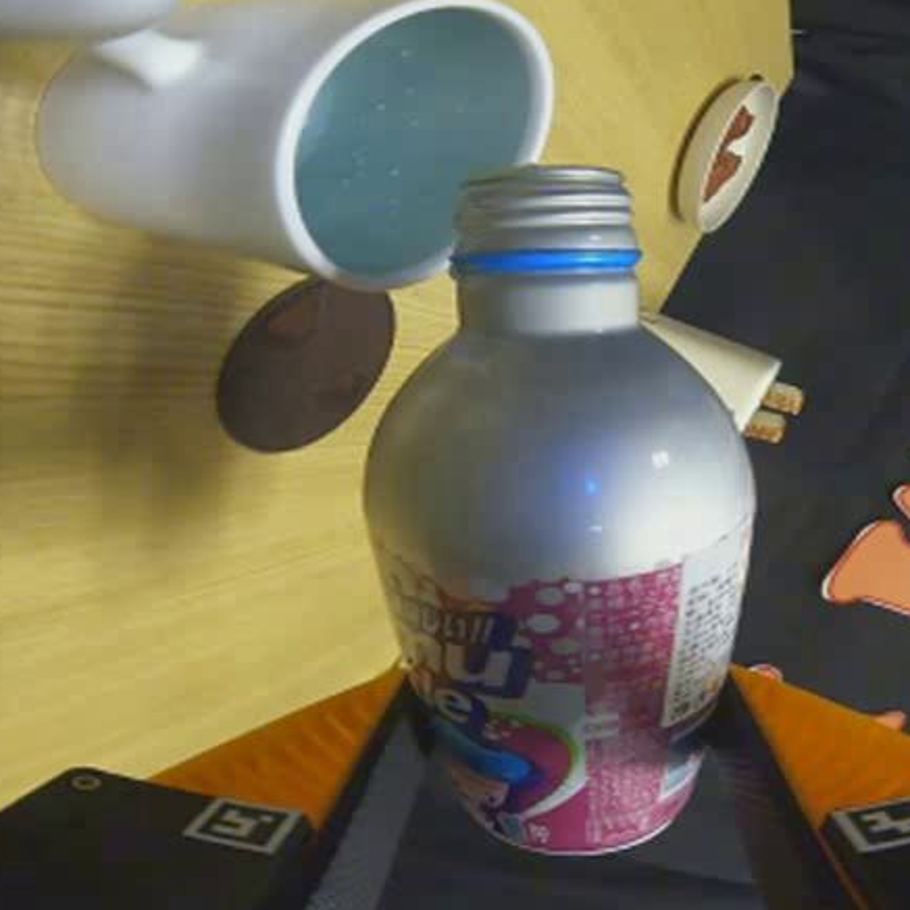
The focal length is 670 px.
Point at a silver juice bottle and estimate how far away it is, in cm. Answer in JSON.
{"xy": [559, 450], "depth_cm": 9.3}
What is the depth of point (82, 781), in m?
0.067
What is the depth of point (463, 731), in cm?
11.5
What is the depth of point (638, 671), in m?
0.104
